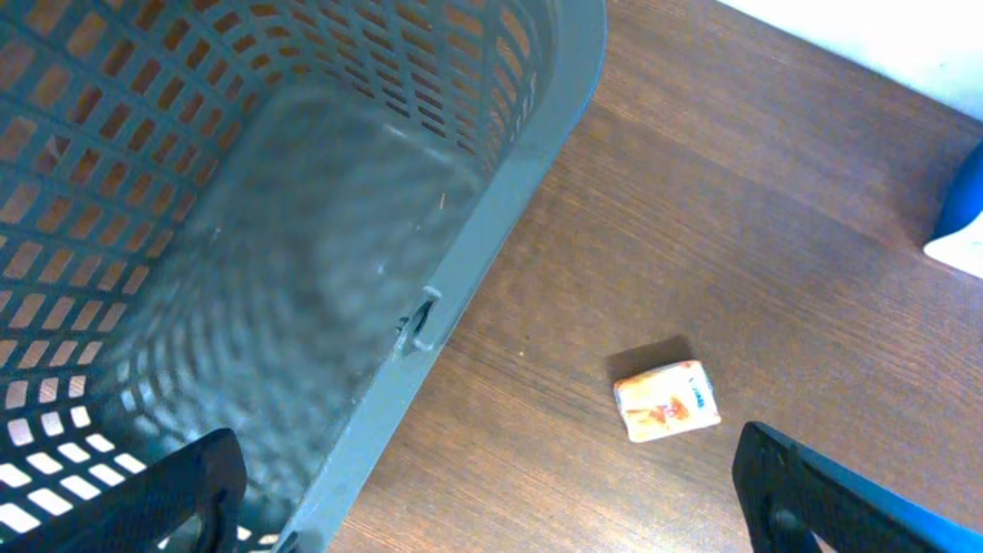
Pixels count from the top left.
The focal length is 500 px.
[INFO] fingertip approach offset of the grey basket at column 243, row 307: 0.311 m
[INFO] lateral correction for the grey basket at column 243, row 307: Left
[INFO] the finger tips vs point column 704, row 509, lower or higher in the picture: Higher
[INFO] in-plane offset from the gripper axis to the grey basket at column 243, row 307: Left 0.221 m, then down 0.145 m
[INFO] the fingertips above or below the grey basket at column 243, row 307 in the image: Below
